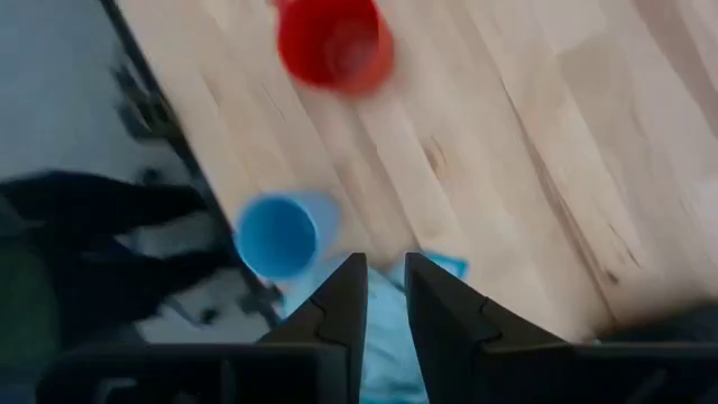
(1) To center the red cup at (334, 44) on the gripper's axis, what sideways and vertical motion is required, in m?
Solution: Left: 0.032 m / up: 0.077 m
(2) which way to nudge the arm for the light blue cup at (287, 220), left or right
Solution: Left
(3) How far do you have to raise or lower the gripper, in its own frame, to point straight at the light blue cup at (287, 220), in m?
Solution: Down: 0.090 m
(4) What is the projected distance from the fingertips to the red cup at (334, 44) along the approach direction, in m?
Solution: About 0.299 m
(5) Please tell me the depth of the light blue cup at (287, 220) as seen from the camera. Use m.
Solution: About 0.370 m
